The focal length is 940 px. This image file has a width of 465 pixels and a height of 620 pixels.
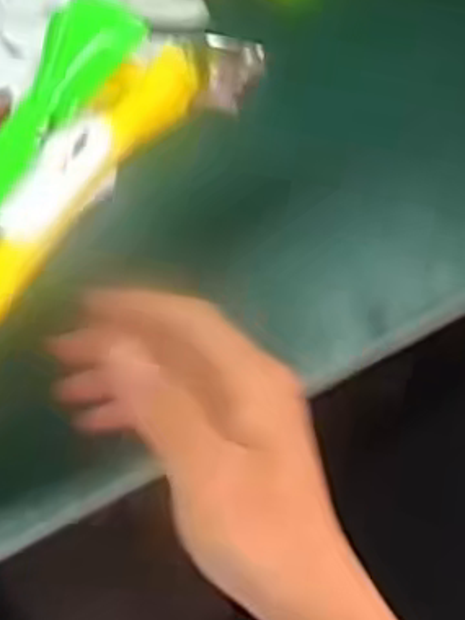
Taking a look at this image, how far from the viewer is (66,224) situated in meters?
0.331

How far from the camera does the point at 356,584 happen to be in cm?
38.2

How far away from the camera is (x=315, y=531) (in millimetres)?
378

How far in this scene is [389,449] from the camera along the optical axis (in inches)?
29.82

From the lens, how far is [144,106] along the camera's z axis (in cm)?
33.1

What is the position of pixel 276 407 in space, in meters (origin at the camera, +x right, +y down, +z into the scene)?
(0.018, 0.036, 0.372)

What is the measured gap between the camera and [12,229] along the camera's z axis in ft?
1.053

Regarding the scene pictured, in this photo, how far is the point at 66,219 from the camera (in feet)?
1.084

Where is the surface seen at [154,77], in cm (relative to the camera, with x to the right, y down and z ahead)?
(-2.8, -8.2, 32.9)

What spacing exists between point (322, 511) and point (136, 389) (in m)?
0.089

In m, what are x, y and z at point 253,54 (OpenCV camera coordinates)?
(0.008, -0.101, 0.364)

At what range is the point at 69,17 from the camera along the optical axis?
0.319 meters

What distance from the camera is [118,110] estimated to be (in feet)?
1.071
